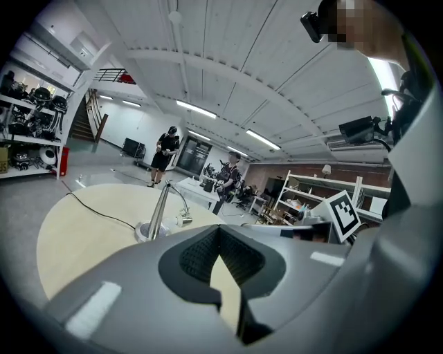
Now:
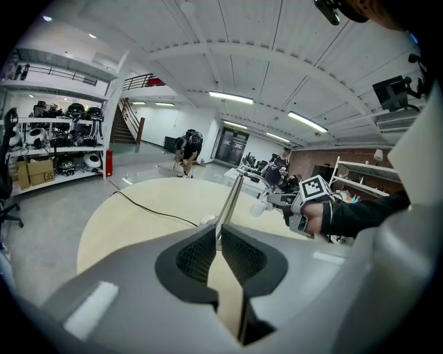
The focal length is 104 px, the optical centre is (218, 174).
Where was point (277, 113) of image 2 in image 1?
[238, 129]
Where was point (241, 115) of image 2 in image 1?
[206, 126]
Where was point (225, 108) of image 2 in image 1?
[191, 118]
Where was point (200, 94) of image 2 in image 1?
[168, 100]
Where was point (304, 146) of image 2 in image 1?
[260, 160]
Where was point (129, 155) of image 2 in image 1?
[85, 155]
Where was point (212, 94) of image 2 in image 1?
[179, 103]
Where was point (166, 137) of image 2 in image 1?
[127, 139]
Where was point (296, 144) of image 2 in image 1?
[254, 158]
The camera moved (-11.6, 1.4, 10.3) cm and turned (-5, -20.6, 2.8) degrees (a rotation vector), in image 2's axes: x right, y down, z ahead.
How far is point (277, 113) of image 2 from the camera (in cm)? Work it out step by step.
Match in image 1: (238, 129)
Lens distortion: too large to triangulate
Depth by eye ≈ 310.8 cm
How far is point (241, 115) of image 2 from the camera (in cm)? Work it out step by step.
Match in image 1: (206, 126)
Lens distortion: too large to triangulate
Depth by eye ≈ 454.5 cm
